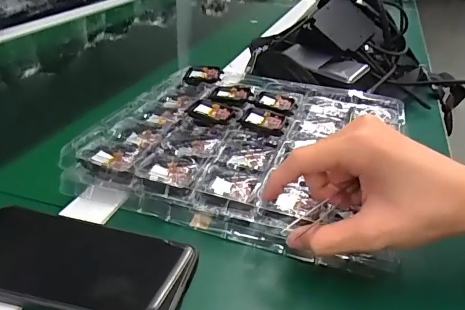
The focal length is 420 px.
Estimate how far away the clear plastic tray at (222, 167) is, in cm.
43.2
